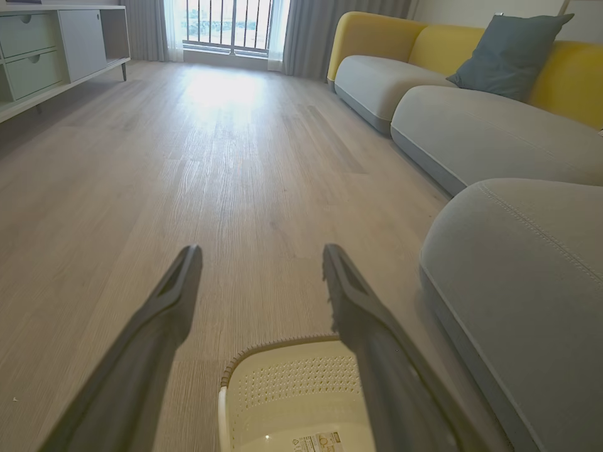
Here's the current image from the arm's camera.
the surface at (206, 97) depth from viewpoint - 80.6 in.
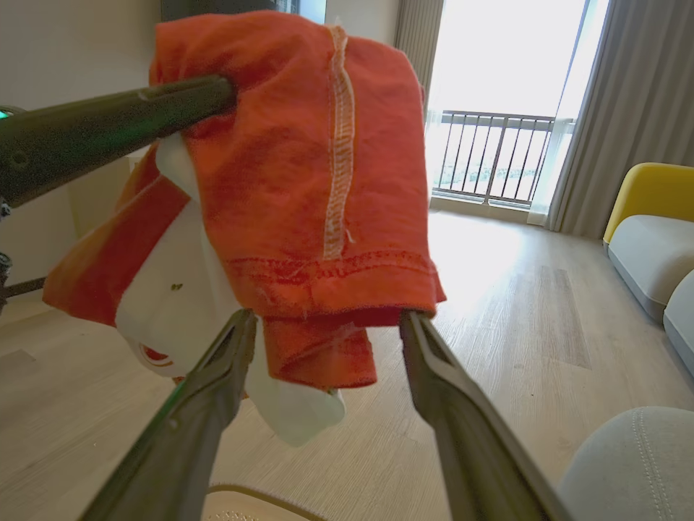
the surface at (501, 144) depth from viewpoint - 130.2 in.
